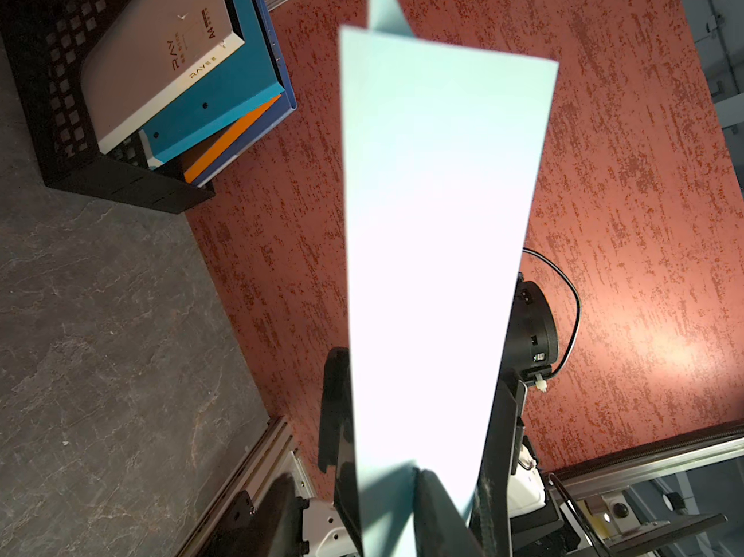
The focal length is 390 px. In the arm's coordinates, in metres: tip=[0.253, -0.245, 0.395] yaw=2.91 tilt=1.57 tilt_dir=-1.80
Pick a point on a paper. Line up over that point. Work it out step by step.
Paper: pixel (445, 107)
Going straight down, the gripper lands at: (355, 492)
Error right in the image ≈ -0.069 m, after correcting for the viewing angle (in raw pixels, the point is right of the landing spot)
Error up in the image ≈ 0.000 m
Image right, in the arm's axes = (cos(yaw), sin(yaw)) = (cos(2.91), sin(2.91)) = (-0.973, 0.230)
Image up, in the arm's axes = (-sin(yaw), cos(yaw)) = (-0.230, -0.973)
Move = error right × image right + error up × image up = -0.069 × (-0.973, 0.230) + 0.000 × (-0.230, -0.973) = (0.067, -0.016) m
Goal = tip + move = (0.253, -0.245) + (0.067, -0.016) = (0.320, -0.261) m
Distance to move = √(0.067² + (-0.016)²) = 0.069 m
Already lined up (within 0.02 m)? 0.069 ≥ 0.02, so no
